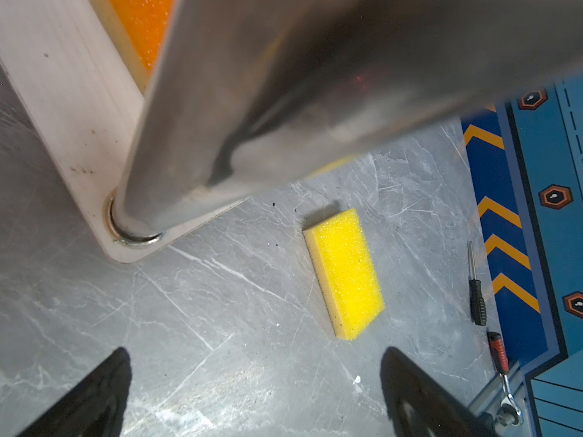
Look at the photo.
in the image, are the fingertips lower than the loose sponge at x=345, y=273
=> Yes.
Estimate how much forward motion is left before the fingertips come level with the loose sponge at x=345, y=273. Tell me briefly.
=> About 16.2 centimeters along the axis.
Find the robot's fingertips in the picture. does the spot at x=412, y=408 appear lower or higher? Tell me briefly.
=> The spot at x=412, y=408 is lower in the picture.
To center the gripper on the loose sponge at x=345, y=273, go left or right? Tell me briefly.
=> Right, that's it.
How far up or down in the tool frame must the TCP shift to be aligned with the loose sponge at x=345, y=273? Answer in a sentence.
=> Move 9.0 centimeters down.
